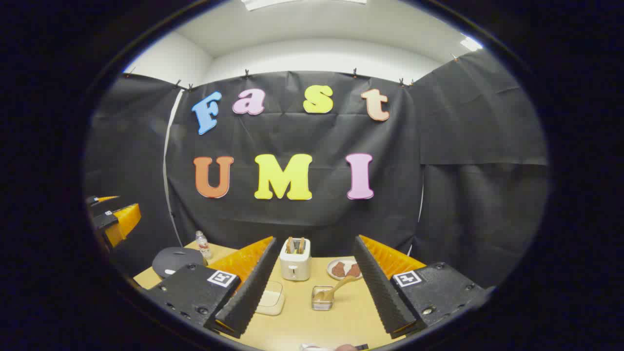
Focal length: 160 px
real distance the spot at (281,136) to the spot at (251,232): 71.0 centimetres.
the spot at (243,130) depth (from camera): 89.2 centimetres.
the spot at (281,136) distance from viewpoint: 91.4 centimetres.
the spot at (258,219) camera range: 89.0 centimetres.
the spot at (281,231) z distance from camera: 89.4 centimetres.
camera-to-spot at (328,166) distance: 92.2 centimetres.
